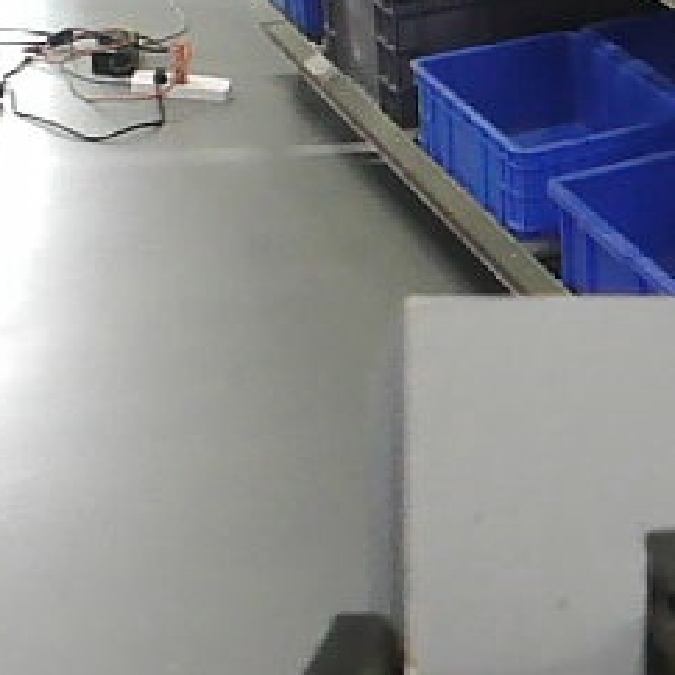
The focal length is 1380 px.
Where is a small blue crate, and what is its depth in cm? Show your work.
Pixel: (525, 112)
Edge pixels: (449, 172), (618, 53)
Size in pixels = sqrt((618 - 449)^2 + (172 - 53)^2) = 207 px
True size ≈ 36.0 cm
Depth = focal length * true size / size in pixels = 1380 * 36.0 / 207 = 240.0 cm
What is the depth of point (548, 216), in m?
2.069
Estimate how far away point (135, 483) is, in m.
1.832
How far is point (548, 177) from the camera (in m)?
2.030
